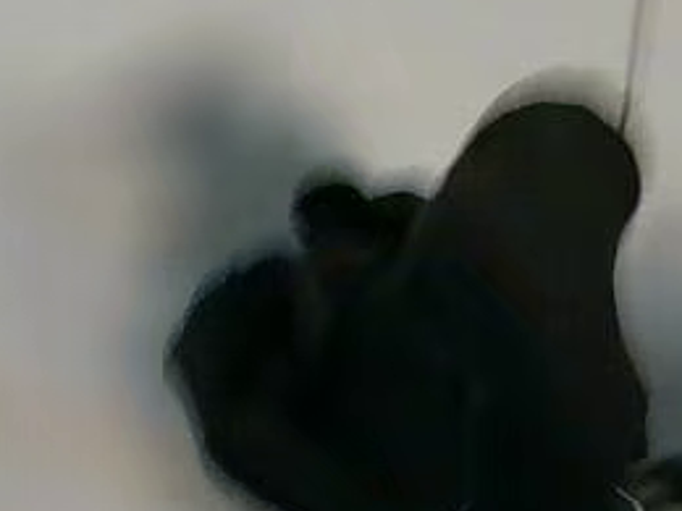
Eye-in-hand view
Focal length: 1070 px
The picture puts the spot at pixel (518, 457) at a depth of 0.088 m.
The picture puts the spot at pixel (544, 462) at a depth of 0.088 m.
The picture puts the spot at pixel (557, 428) at a depth of 0.091 m.
The picture puts the spot at pixel (297, 3) at a depth of 0.635 m.
The picture puts the spot at pixel (347, 103) at a depth of 0.638 m.
The picture puts the spot at pixel (80, 127) at a depth of 0.638 m.
The distance from the camera to the spot at pixel (491, 279) is 0.101 m.
As the crow flies, the spot at pixel (557, 428) to the spot at pixel (80, 127) is 0.578 m.
